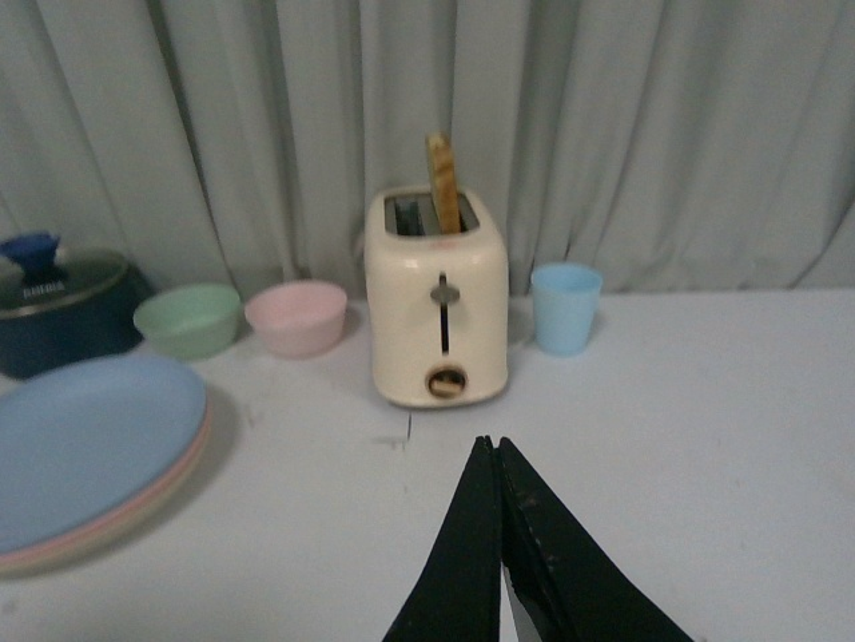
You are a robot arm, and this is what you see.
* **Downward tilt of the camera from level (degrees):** 30°
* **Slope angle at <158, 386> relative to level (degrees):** 47°
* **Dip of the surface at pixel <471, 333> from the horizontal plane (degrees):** 87°
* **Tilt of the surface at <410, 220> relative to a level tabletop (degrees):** 3°
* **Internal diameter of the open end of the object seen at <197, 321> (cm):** 10.5 centimeters
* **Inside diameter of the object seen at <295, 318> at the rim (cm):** 10.9 centimeters
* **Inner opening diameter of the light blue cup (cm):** 7.2 centimeters
